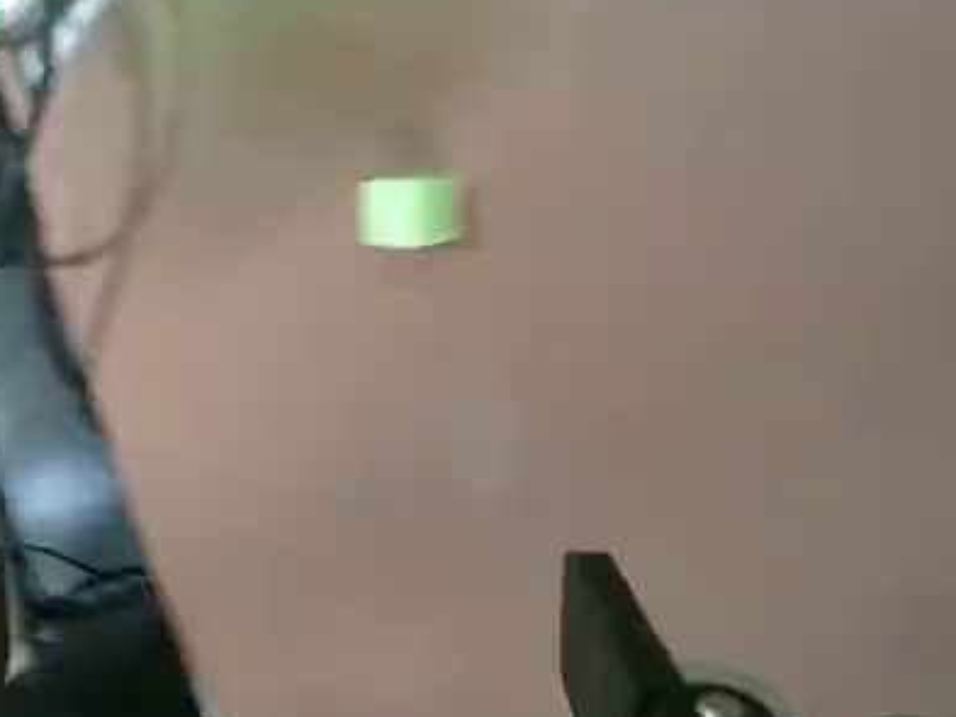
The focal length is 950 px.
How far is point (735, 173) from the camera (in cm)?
24.1
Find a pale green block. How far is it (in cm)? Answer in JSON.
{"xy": [402, 210], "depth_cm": 32.4}
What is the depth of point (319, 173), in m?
0.355
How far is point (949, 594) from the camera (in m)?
0.220
